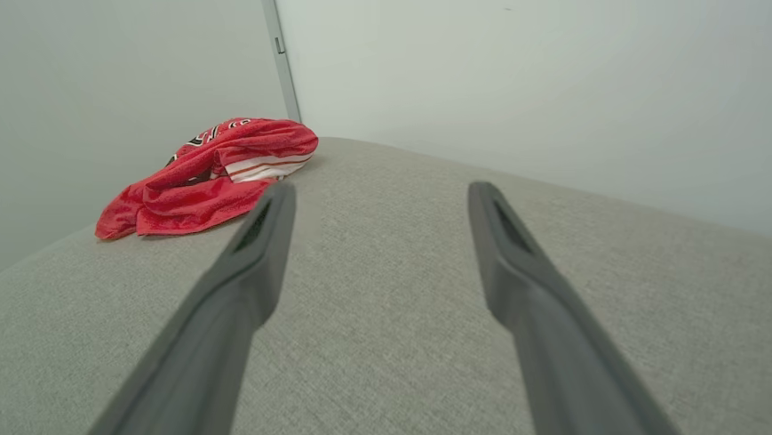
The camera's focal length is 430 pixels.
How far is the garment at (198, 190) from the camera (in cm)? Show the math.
True size ≈ 21.9 cm
Endpoints: (132, 234), (299, 123)
Size in pixels = sqrt((299 - 132)^2 + (234 - 123)^2) = 201 px
Distance from the camera = focal length * true size / size in pixels = 430 * 21.9 / 201 = 46.9 cm
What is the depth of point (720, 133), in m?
0.473
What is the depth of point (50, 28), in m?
0.677
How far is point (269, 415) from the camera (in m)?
0.242
